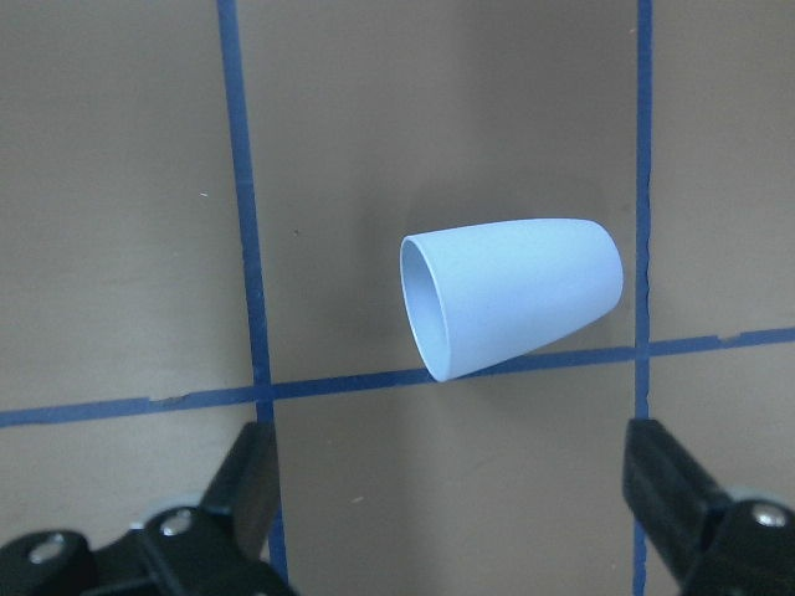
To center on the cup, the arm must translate right.
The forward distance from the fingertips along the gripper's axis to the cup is 0.127 m.
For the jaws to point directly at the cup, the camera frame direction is up.
